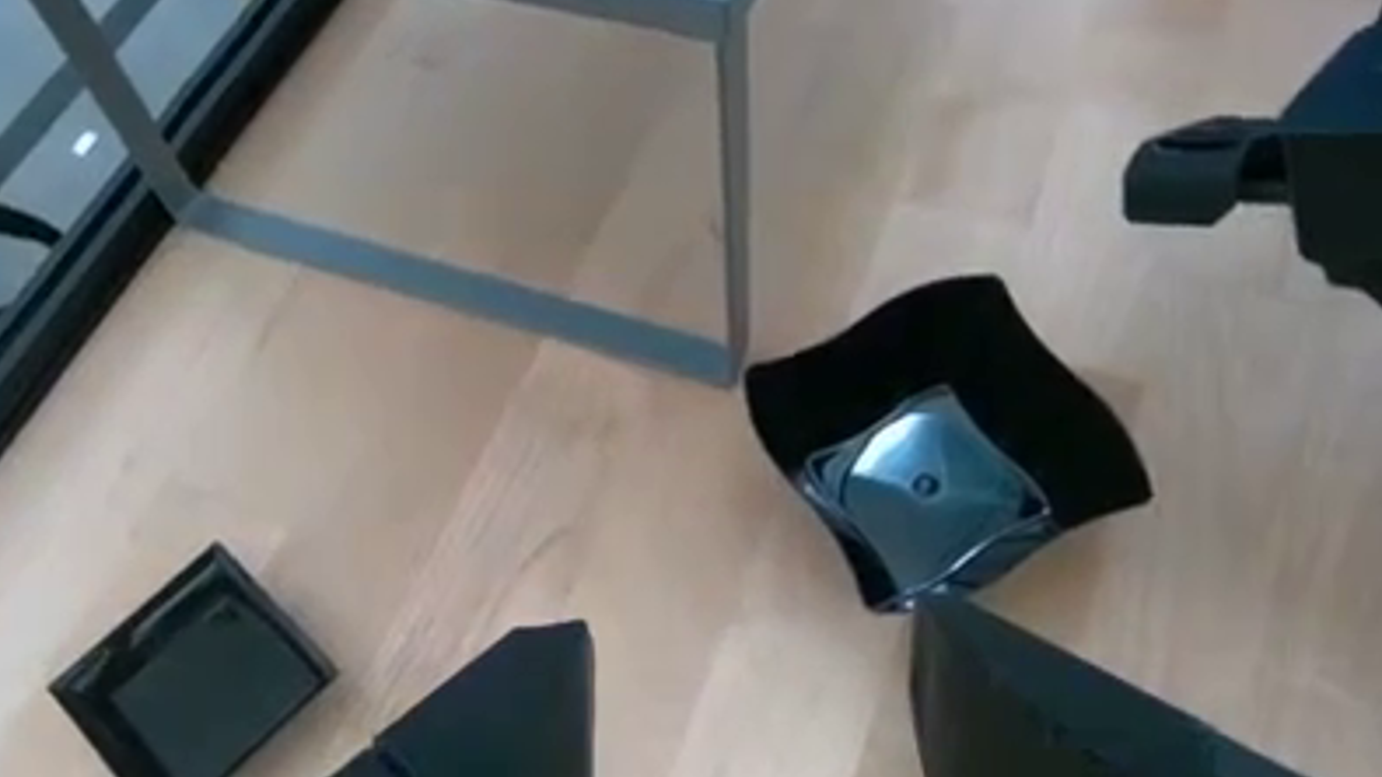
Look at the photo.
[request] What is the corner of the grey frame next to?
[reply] It is next to the black wavy-edged dish.
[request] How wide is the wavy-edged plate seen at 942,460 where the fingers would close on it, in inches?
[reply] 3.2
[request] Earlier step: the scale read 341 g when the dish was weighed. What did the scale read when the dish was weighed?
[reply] 341 g
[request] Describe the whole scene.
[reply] A black dish with wavy edges and a shiny center sits on a light wooden surface, near a grey frame. A dark square dish-like object lies at the lower left, and dark gripper fingers reach in from the bottom edge. Another dark object is partly visible at the right.
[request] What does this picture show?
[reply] It shows a gripper's view of a light wooden surface with dark dishes and a grey frame on it.
